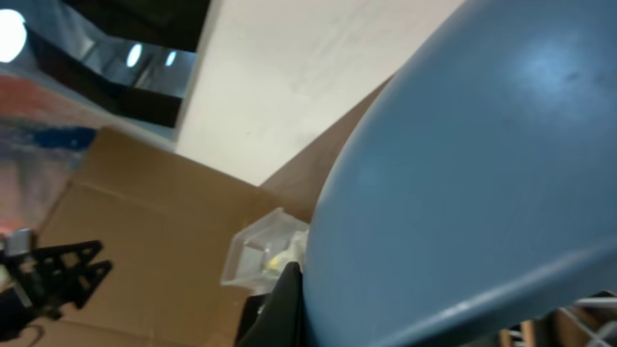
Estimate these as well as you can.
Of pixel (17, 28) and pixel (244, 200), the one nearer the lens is pixel (17, 28).
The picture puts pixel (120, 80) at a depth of 96 cm.
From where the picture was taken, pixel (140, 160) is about 113 cm away.
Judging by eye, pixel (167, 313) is 101 cm from the camera.
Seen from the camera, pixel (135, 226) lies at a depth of 105 cm.
